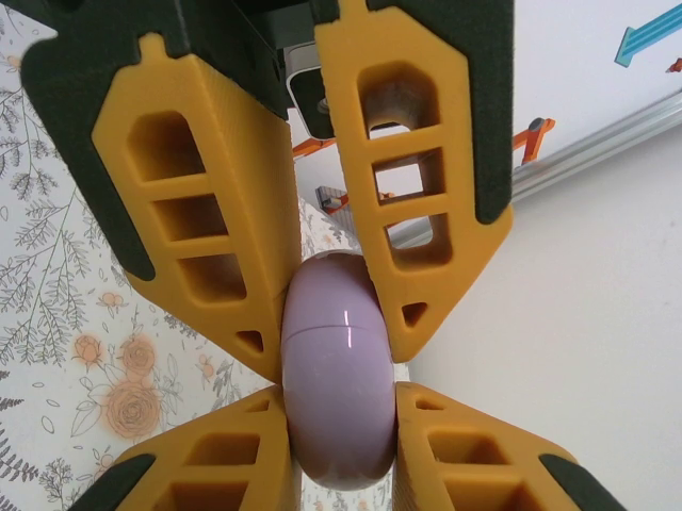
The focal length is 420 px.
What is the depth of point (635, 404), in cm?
54.3
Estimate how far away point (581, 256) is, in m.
0.676
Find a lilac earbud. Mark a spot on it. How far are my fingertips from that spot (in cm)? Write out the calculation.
Where the fingertips would meet: at (344, 407), depth ≈ 9.4 cm
Lilac earbud: at (337, 366), depth ≈ 7.1 cm
Ahead = object depth - fingertip depth = 7.1 - 9.4 = -2.3 cm
Right of the fingertips ≈ -0.1 cm
Down from the fingertips ≈ -1.5 cm
Total distance = sqrt(ahead^2 + right^2 + down^2) = sqrt((-2.3)^2 + (-0.1)^2 + (-1.5)^2) = 2.7 cm
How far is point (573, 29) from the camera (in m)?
0.549
